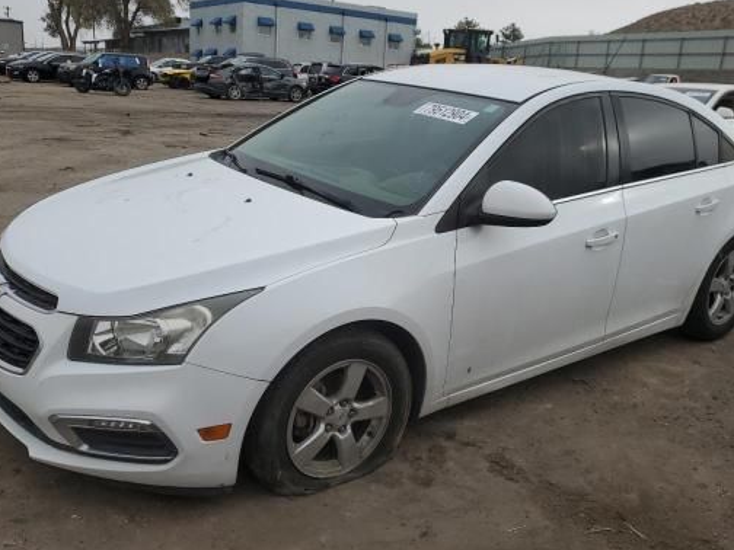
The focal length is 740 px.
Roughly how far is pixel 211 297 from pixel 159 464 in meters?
0.62

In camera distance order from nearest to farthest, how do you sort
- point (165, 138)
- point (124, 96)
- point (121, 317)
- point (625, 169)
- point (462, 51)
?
point (121, 317) → point (625, 169) → point (165, 138) → point (124, 96) → point (462, 51)

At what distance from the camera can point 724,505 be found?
10.2 ft

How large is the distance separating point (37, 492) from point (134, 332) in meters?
0.87

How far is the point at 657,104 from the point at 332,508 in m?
2.88

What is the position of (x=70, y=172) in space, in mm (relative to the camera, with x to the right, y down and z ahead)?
(-3898, -1350, 9881)

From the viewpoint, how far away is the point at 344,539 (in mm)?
2738

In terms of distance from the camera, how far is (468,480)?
3165 millimetres

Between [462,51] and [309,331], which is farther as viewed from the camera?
[462,51]

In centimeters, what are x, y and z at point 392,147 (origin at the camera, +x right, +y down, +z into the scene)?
(12, -60, 350)

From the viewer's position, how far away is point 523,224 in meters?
3.07

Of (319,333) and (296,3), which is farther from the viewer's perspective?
(296,3)

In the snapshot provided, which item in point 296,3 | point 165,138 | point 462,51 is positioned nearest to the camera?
point 165,138

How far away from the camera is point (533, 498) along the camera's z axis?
3.08 metres

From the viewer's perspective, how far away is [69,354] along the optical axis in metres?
2.54

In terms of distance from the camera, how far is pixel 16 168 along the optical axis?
994cm

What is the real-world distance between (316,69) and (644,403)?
32483 mm

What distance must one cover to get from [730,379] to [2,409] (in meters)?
3.88

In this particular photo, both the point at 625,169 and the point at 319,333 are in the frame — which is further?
the point at 625,169

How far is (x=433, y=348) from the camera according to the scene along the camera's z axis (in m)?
3.10

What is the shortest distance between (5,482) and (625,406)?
118 inches

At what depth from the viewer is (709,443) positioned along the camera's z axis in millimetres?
3634

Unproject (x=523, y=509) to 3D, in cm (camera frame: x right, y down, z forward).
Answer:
(64, 96, 299)
